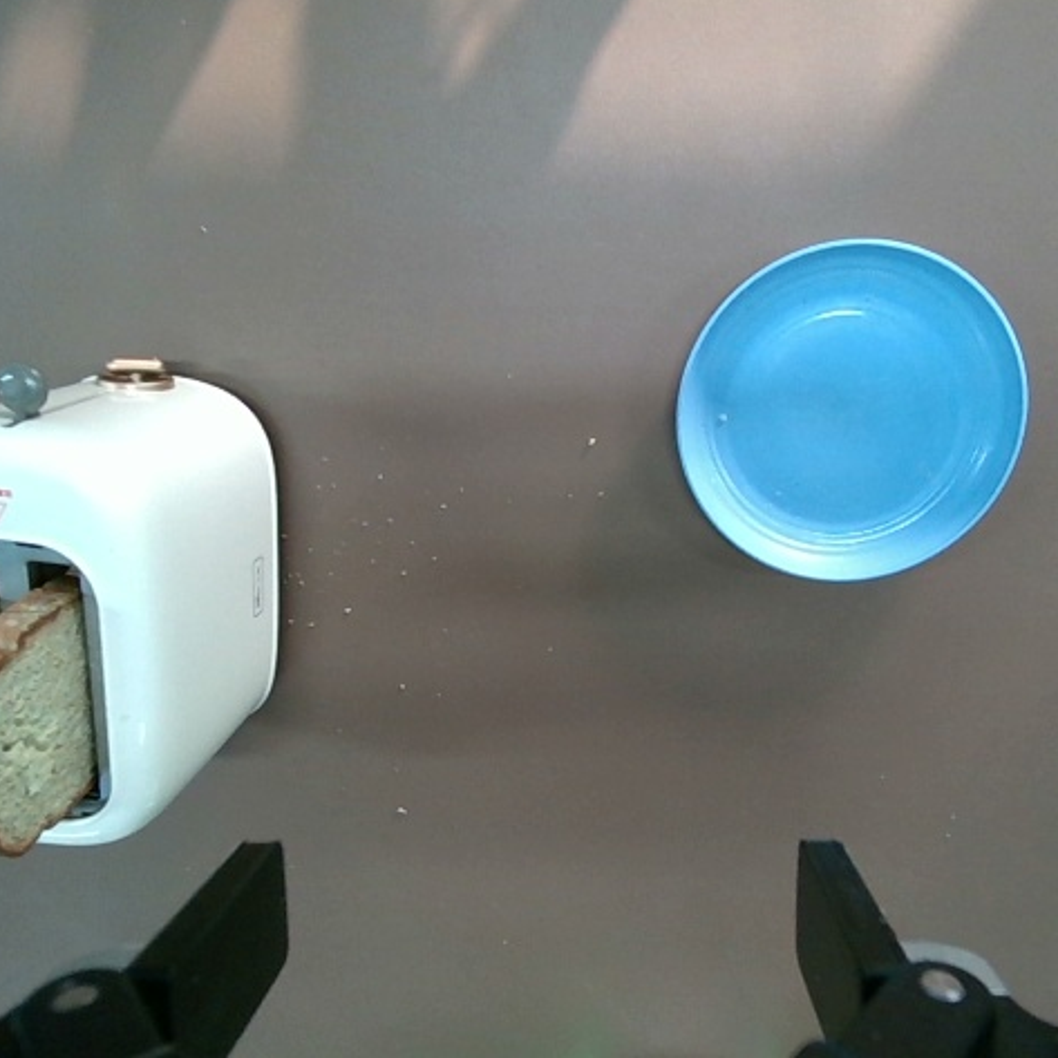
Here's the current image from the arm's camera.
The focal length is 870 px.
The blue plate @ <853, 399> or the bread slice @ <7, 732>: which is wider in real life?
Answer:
the blue plate
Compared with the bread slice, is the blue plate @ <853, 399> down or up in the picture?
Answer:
up
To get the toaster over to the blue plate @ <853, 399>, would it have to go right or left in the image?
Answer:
right
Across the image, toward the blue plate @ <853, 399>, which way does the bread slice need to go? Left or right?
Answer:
right
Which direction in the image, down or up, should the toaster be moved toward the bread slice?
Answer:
down
